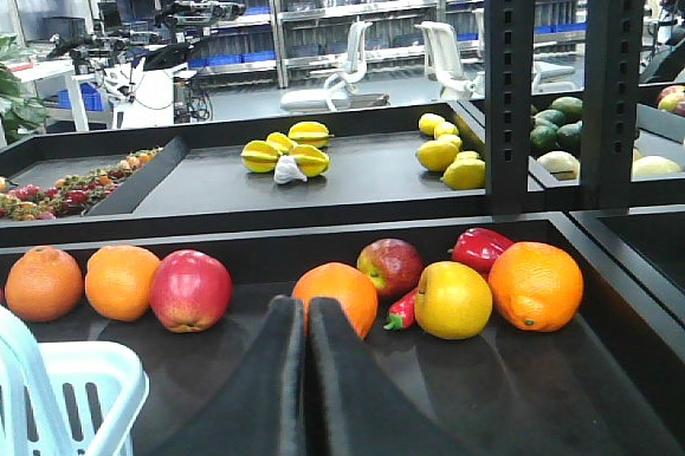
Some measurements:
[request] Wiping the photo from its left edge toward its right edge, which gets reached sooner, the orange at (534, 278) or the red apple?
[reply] The red apple
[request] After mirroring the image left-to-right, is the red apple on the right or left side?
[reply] Right
